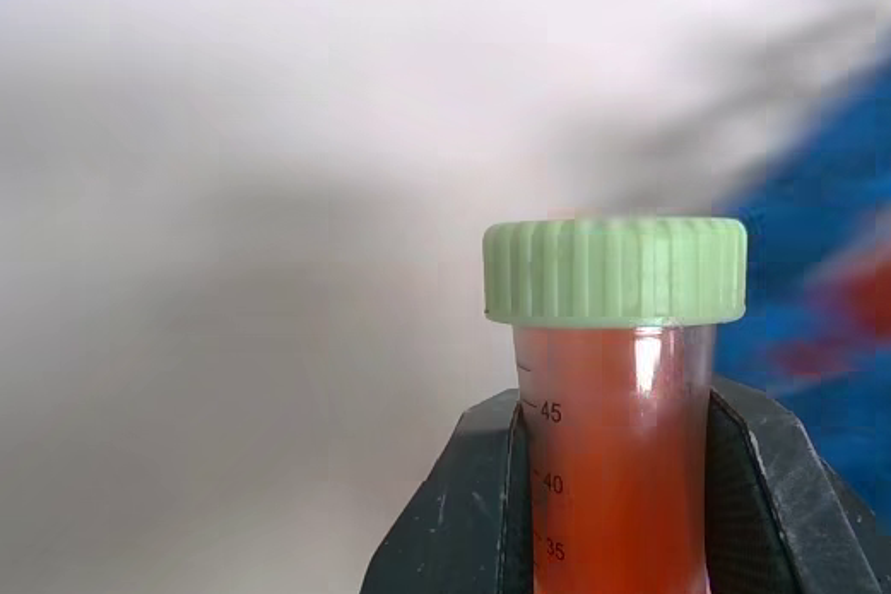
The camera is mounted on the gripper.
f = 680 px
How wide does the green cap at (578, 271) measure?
1.2 cm
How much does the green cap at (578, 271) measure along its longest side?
3.2 cm
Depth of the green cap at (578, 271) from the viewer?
7.5 cm
